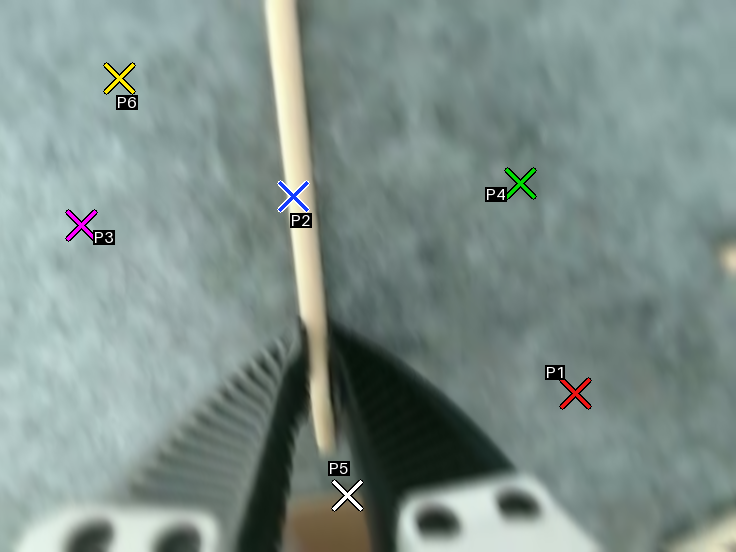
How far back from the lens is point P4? 4.1 inches
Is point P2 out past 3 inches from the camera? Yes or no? yes
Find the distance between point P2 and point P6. 1.7 inches
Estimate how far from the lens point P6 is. 4.2 inches
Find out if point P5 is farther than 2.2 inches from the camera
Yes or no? yes
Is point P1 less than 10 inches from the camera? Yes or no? yes
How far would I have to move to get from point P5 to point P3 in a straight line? 3.6 inches
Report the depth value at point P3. 4.7 inches
